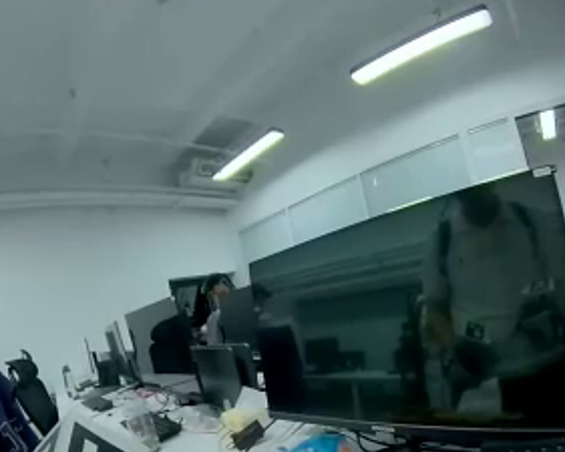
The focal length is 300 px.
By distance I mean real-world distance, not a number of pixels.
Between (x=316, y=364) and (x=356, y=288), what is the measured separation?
17.4 cm

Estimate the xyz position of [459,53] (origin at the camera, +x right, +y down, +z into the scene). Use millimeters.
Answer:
(1535, -1744, 2537)

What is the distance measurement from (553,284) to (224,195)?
182.92 inches

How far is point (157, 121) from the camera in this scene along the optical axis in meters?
3.658

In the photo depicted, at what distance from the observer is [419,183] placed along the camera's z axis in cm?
281.7

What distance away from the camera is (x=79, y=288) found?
11.477ft

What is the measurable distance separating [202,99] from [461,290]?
11.956 feet

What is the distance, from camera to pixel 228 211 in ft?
16.547

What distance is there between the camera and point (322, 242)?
22.28 inches

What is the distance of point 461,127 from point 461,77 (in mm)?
499

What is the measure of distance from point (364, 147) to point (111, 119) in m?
2.755

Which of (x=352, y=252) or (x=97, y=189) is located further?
(x=97, y=189)

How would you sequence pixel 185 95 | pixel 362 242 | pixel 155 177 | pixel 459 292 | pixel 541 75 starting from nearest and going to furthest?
pixel 459 292, pixel 362 242, pixel 541 75, pixel 185 95, pixel 155 177

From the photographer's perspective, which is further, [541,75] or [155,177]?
[155,177]

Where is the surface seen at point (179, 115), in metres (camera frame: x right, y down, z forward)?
(-1.194, -1.295, 3.657)

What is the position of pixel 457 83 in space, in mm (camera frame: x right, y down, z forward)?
(1529, -1433, 2562)

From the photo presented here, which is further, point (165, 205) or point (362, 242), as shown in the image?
point (165, 205)

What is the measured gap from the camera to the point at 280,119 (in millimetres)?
4122

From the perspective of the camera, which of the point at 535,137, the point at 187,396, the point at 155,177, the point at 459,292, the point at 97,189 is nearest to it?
the point at 459,292

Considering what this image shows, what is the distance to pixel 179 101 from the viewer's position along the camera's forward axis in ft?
11.261

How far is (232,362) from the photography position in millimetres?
956

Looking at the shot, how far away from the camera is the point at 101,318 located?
3.526m

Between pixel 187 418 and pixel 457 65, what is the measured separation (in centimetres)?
337.4
